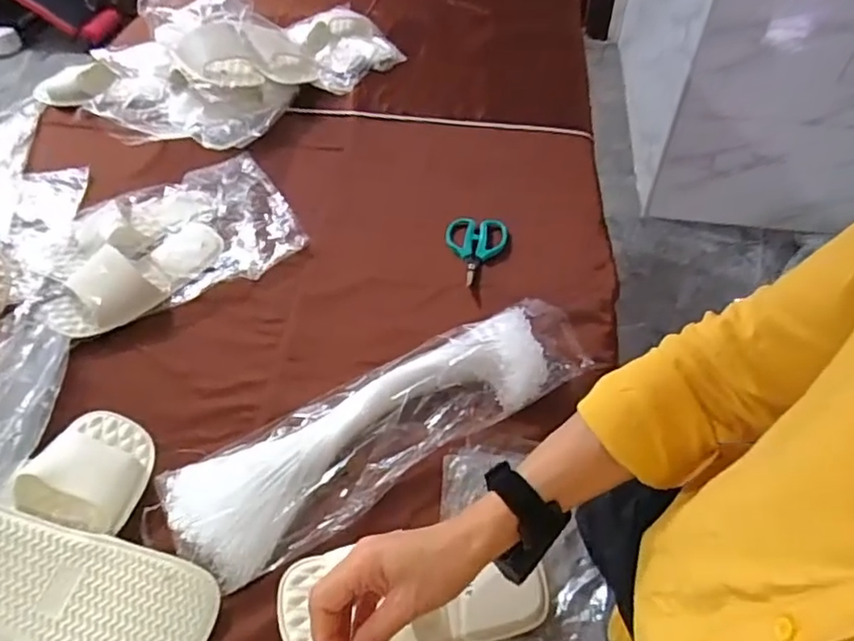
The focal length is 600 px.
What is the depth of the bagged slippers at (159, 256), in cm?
85.0
